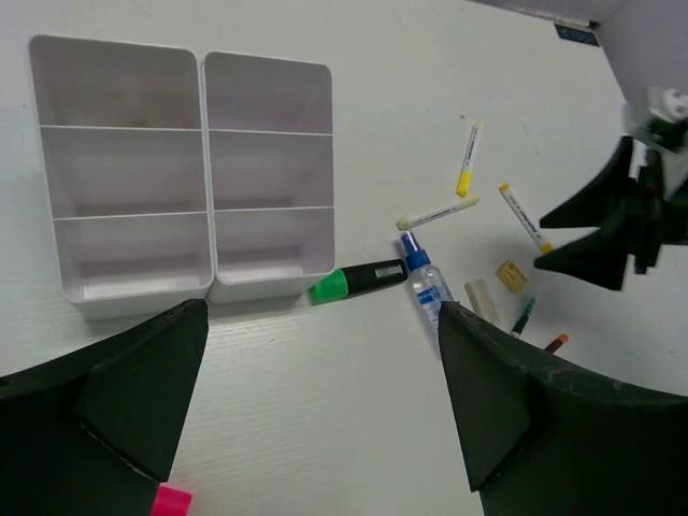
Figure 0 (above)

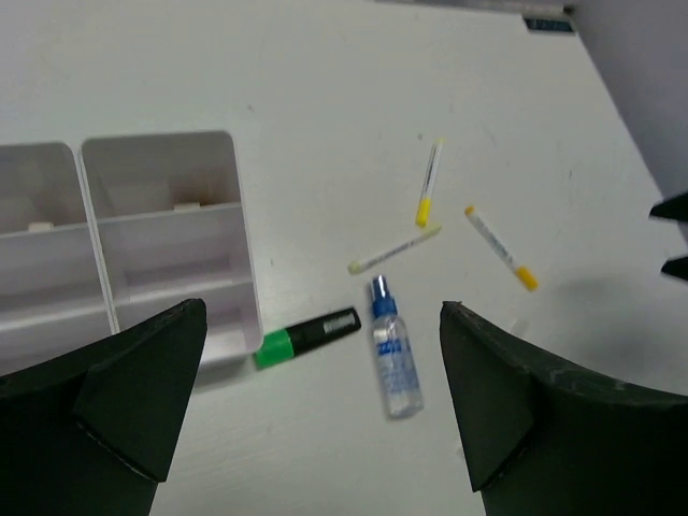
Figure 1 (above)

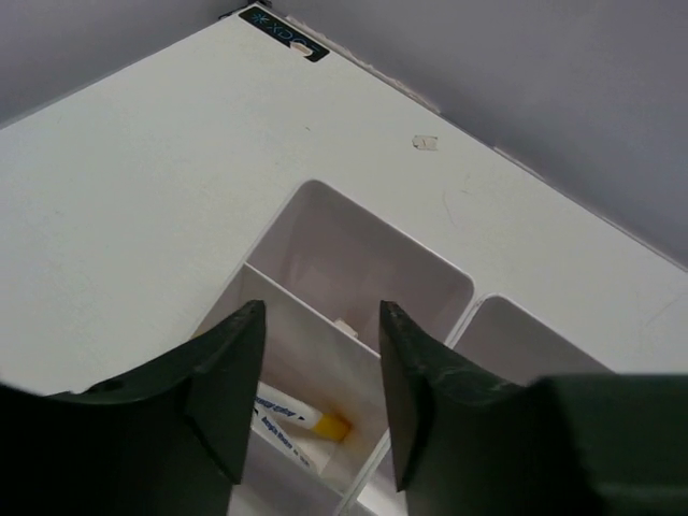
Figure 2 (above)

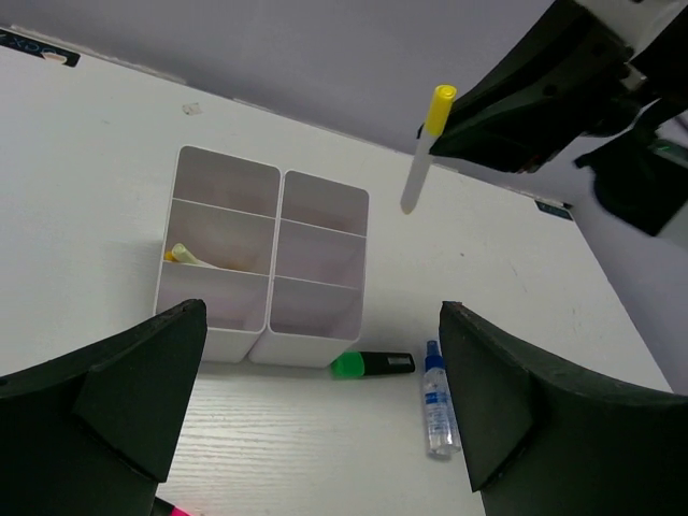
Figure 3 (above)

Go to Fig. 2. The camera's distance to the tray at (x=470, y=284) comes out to 7.3in.
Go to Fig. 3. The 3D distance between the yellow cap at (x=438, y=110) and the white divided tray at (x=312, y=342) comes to 9.3in.
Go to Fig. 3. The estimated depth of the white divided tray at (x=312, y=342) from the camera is 15.6in.
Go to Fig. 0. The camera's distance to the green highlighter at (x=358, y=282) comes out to 15.9in.
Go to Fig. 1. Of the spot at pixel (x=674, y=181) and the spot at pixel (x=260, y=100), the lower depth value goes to the spot at pixel (x=260, y=100).
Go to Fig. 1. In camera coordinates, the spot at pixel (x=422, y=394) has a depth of 16.3in.
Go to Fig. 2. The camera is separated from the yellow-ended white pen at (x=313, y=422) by 9.7in.
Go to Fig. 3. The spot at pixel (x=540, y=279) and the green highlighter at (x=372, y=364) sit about 16.7in from each other.
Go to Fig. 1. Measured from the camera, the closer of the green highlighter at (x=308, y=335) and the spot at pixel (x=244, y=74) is the green highlighter at (x=308, y=335).
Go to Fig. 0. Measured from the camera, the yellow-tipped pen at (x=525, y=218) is 21.0in away.
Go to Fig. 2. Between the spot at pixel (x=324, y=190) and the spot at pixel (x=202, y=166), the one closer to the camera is the spot at pixel (x=324, y=190).
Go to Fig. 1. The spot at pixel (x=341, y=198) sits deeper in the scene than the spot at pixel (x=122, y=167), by 6.7in.
